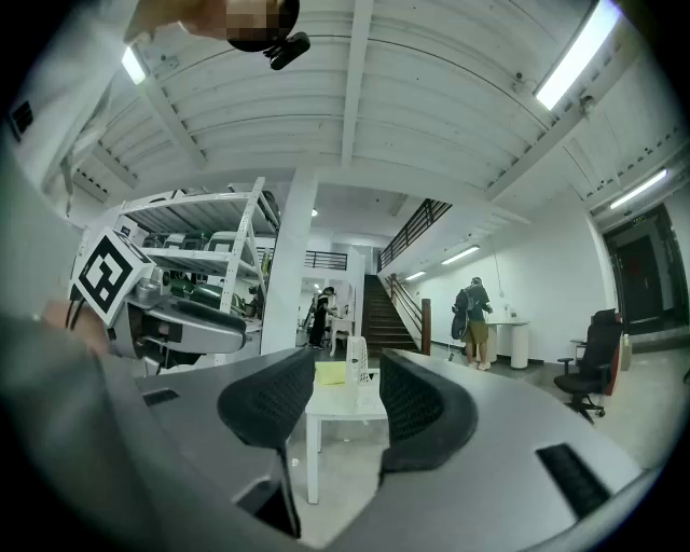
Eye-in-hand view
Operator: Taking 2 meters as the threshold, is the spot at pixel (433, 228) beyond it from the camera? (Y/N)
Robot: Y
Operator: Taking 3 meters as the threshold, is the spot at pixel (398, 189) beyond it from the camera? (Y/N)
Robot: N
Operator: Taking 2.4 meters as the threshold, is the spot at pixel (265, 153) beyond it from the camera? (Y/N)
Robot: N
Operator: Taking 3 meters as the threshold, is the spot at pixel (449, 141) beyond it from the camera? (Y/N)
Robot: N
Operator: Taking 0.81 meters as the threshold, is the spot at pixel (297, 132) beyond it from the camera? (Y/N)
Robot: Y
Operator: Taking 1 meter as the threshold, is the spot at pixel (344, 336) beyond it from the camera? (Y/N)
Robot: Y
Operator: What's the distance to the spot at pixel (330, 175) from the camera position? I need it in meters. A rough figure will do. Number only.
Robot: 1.7
